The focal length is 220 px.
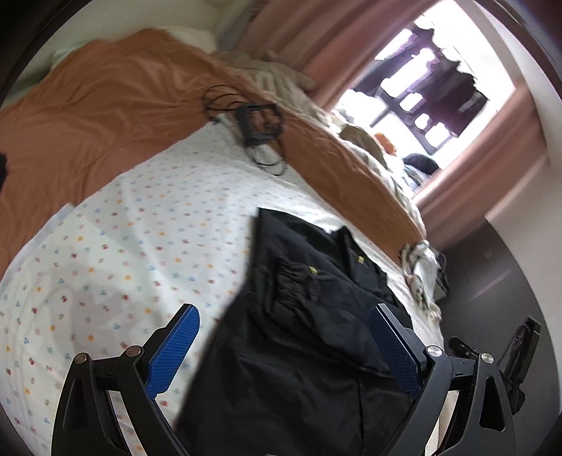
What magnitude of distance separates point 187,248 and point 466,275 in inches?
79.98

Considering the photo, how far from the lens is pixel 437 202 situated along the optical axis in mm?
1330

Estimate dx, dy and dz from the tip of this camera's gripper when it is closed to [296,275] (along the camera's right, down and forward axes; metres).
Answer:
(0.022, 0.016, 0.218)

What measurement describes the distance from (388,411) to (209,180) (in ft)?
1.876

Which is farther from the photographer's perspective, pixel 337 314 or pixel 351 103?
pixel 351 103

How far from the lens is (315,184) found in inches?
25.57

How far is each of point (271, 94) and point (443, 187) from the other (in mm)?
1370

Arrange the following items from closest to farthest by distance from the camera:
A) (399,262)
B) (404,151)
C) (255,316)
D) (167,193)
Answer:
(255,316) < (167,193) < (399,262) < (404,151)

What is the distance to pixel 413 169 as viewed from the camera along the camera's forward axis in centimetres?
161.5

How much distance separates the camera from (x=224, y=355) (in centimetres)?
20.5

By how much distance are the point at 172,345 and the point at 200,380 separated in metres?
0.136

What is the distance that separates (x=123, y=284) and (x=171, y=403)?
13.6 cm

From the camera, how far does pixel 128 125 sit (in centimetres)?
30.8

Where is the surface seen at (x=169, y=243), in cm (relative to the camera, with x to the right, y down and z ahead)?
(-15.1, -0.1, 25.9)

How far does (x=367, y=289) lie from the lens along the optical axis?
496 millimetres

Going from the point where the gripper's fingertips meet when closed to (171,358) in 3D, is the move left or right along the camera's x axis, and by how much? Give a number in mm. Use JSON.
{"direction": "left", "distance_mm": 49}

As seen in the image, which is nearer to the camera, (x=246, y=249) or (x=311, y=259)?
(x=246, y=249)

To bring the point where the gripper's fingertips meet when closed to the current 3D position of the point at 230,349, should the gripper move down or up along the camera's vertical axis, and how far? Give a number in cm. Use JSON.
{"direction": "down", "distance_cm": 8.1}

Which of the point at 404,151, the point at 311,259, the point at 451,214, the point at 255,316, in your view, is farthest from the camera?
the point at 404,151

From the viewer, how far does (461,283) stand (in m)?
1.355

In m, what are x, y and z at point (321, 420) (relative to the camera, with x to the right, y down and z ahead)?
(0.052, 0.234, 0.211)

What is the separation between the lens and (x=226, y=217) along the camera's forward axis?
0.363 meters

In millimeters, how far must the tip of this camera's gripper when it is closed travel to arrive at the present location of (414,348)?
82

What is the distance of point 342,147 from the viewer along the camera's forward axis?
675 millimetres

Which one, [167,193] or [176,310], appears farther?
[167,193]

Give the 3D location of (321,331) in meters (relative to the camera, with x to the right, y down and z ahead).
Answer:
(0.057, 0.129, 0.297)

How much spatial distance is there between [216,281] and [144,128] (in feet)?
1.181
